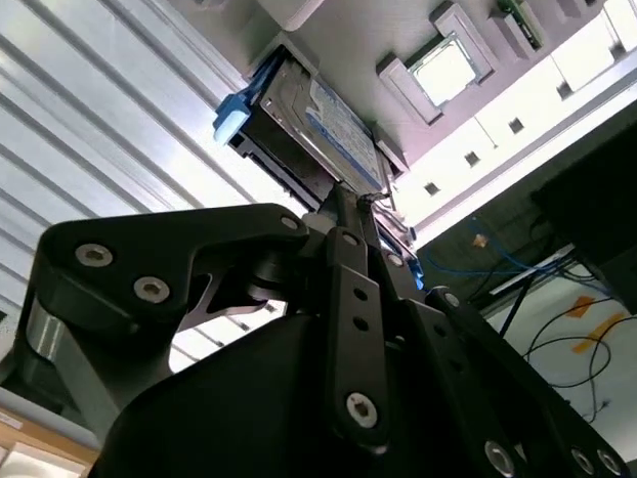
depth reading for the surface at <470, 170>: 0.332 meters.
more distant: the disk located at <313, 112> or the surface at <42, 19>: The surface at <42, 19>.
larger camera distance the holder located at <380, 19> or the surface at <351, 404>: The holder located at <380, 19>.
